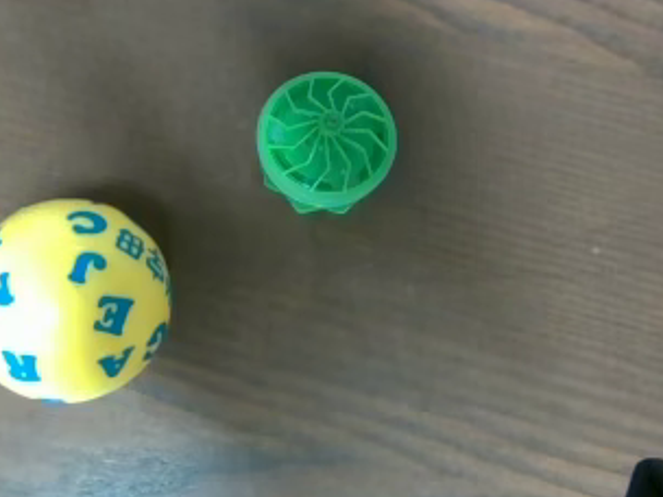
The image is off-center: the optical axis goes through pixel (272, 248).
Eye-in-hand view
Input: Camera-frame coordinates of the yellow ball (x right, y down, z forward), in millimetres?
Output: (-60, 9, 204)
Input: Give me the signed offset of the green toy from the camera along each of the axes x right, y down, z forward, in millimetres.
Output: (18, -47, 258)
